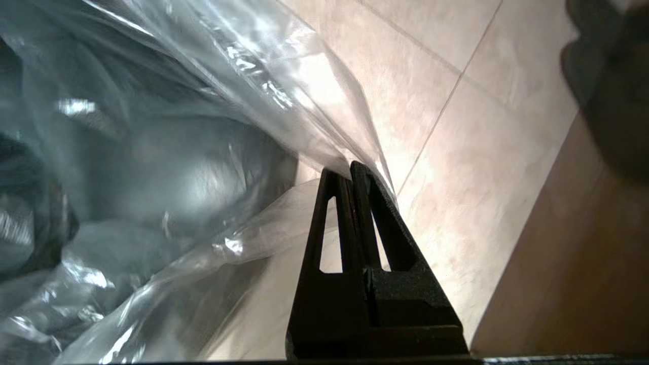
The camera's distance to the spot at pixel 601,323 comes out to 48.1 cm.
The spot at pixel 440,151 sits 45.5 cm from the camera.
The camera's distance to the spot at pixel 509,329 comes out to 48.6 cm.
